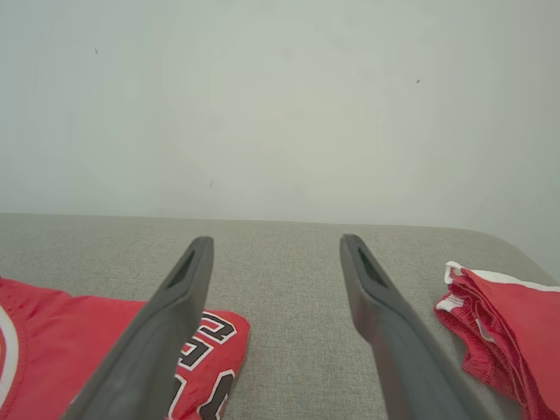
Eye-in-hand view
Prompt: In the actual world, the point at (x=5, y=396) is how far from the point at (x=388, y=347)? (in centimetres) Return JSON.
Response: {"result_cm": 23.6}

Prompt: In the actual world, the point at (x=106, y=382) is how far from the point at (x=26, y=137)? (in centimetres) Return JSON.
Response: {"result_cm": 76.9}

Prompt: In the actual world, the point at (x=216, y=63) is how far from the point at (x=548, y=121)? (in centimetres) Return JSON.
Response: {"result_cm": 62.1}

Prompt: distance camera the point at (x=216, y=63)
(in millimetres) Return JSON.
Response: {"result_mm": 579}

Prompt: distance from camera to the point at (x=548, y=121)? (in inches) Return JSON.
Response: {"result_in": 23.0}

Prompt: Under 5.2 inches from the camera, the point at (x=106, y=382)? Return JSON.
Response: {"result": true}

